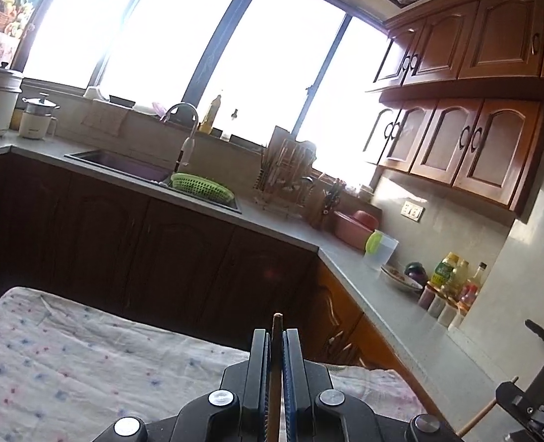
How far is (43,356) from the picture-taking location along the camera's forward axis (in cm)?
29.0

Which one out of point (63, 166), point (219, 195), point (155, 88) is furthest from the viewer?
point (155, 88)

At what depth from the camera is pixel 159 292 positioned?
1.258 metres

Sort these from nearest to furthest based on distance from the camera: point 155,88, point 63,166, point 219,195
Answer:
point 63,166
point 219,195
point 155,88

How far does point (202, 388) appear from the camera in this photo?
37.6 cm

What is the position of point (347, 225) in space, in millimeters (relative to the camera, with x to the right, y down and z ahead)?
(446, 21, 1769)

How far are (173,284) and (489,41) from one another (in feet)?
5.876

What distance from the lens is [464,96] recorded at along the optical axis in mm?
1174

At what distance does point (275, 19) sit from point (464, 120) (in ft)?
4.205

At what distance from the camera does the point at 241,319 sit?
135.8 centimetres

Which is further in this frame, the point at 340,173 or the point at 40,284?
the point at 340,173

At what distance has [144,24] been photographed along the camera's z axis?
1.613 metres

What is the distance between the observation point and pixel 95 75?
5.272 ft

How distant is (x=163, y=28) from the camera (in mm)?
1638

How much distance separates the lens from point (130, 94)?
170.3 cm

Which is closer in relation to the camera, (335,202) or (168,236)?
(168,236)

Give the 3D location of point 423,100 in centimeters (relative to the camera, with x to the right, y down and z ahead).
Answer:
(84.2, -70.6, 148.5)

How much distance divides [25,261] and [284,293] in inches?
50.60

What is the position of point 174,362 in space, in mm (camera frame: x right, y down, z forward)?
(-147, 207, 404)

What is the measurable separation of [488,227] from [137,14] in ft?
7.969

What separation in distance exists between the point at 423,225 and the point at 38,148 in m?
2.059

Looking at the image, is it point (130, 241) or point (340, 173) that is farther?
point (340, 173)

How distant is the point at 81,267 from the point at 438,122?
1830 mm
